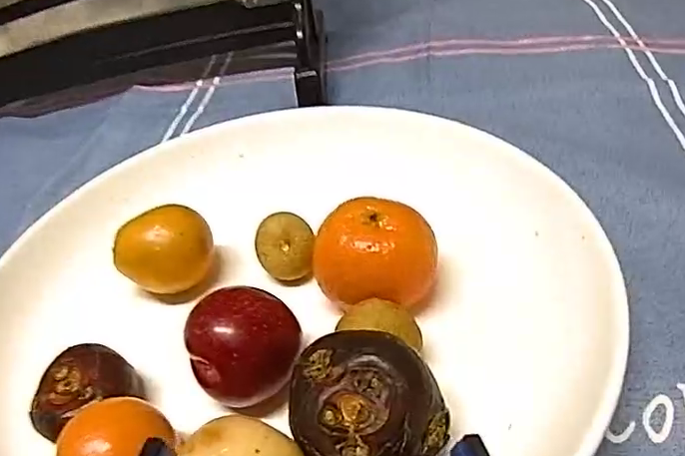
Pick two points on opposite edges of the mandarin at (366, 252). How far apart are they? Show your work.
Physical span ≈ 4.5 cm
Edges: (313, 250), (438, 256)
Apparent span = √((438 − 313)² + (256 − 250)²) = 125 px
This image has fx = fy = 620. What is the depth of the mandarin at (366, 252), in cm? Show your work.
Distance from the camera = focal length × physical span / apparent span = 620 × 4.5 / 125 = 22.3 cm
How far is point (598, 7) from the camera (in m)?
0.397
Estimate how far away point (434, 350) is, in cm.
21.4
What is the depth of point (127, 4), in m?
1.039
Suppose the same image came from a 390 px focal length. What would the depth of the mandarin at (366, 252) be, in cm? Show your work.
Distance from the camera = focal length × physical span / apparent span = 390 × 4.5 / 125 = 14.0 cm
